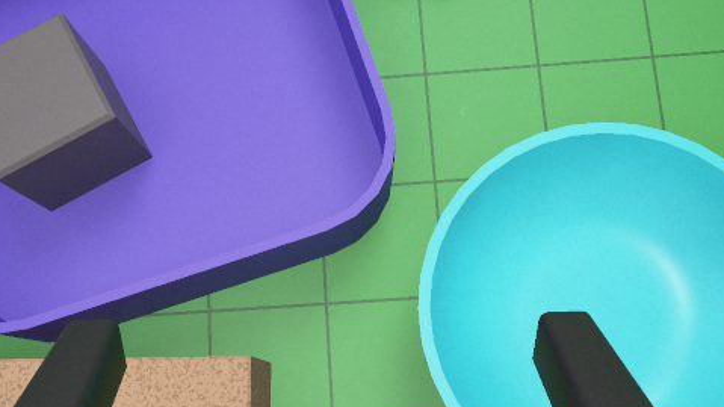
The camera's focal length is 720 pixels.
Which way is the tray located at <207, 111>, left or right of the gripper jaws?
Left
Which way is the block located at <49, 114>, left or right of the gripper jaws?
Left
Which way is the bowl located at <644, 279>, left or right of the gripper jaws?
Right
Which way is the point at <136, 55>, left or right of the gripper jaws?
Left
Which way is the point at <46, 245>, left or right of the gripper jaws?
Left
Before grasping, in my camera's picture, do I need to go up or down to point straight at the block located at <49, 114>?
Up
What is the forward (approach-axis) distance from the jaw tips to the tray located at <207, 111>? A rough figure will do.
Roughly 12 centimeters
